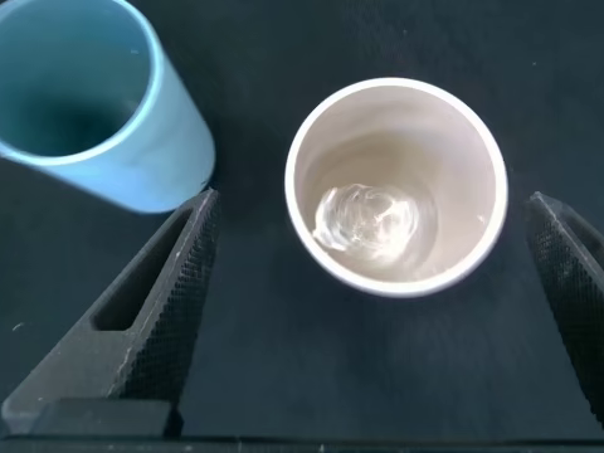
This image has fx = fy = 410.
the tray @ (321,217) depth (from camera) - not in frame
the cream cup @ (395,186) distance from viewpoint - 22 centimeters
